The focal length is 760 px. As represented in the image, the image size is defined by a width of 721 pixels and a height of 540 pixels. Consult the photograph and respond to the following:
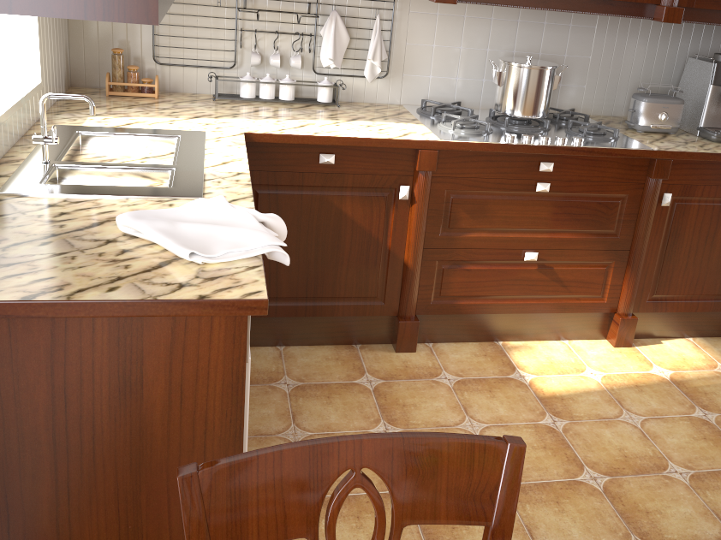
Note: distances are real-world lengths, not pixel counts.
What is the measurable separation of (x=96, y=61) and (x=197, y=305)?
74.2 inches

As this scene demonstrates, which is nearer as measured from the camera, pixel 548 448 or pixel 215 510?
pixel 215 510

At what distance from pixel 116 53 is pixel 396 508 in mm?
2364

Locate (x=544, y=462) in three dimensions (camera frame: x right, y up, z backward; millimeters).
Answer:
(553, -578, -2292)

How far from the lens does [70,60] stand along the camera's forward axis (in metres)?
2.81

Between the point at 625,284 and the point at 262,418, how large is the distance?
1504 mm

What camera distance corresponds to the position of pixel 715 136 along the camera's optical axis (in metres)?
2.89

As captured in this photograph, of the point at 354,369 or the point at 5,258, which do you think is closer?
the point at 5,258

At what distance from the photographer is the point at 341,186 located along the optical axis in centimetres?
259

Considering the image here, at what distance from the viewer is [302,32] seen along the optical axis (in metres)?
2.91

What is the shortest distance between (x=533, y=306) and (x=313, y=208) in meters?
0.96

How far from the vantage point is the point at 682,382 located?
2798 mm

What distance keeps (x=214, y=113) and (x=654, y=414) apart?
72.2 inches

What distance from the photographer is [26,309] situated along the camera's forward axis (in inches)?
49.0

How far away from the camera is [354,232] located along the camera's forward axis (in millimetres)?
2659

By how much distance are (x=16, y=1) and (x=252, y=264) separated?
0.59 metres

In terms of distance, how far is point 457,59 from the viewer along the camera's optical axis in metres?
3.06

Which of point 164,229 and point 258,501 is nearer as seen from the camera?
point 258,501

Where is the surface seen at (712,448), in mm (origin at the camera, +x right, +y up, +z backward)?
(1129, -571, -2424)

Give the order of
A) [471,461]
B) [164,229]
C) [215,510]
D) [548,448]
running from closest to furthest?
[215,510]
[471,461]
[164,229]
[548,448]

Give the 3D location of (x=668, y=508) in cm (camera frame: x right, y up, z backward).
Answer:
(87, -67, -214)

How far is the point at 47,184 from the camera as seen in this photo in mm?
1761

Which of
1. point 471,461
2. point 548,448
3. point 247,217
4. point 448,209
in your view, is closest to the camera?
point 471,461
